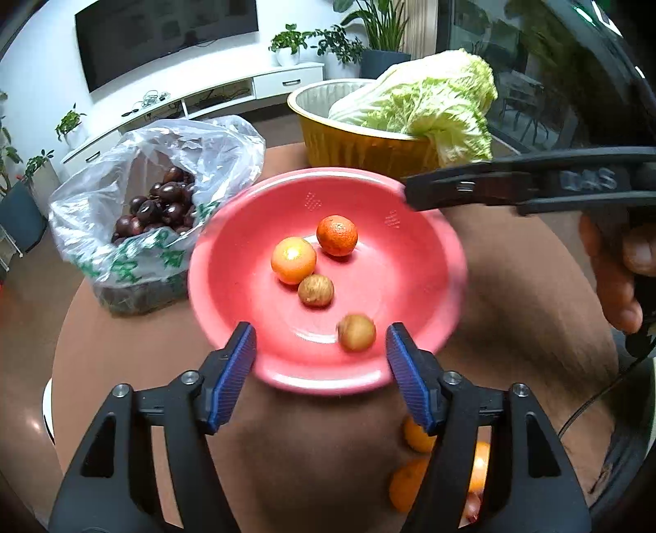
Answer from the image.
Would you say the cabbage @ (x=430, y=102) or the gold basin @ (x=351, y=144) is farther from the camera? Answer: The gold basin
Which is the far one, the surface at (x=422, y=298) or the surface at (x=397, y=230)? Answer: The surface at (x=397, y=230)
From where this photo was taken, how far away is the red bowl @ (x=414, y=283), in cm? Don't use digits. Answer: Twenty centimetres
